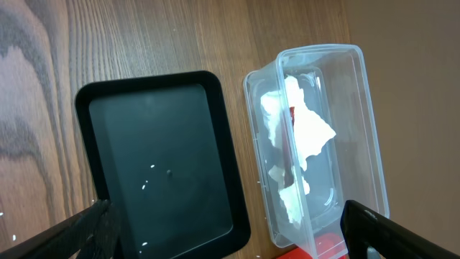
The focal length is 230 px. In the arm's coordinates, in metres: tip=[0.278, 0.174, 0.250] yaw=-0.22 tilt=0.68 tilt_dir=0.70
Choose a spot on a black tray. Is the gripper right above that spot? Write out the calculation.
Black tray: pixel (154, 121)
Where the gripper would land: (146, 164)
Error right in the picture ≈ 0.007 m
Error up in the picture ≈ 0.063 m
Picture right, in the arm's axes = (cos(yaw), sin(yaw)) = (cos(-0.22), sin(-0.22)) = (0.976, -0.218)
Picture up, in the arm's axes = (-sin(yaw), cos(yaw)) = (0.218, 0.976)
Move = error right × picture right + error up × picture up = 0.007 × (0.976, -0.218) + 0.063 × (0.218, 0.976) = (0.021, 0.060) m
Goal = tip + move = (0.278, 0.174) + (0.021, 0.060) = (0.299, 0.234) m
Distance to move = √(0.021² + 0.060²) = 0.064 m
Lined up (within 0.02 m)? 0.064 ≥ 0.02, so no
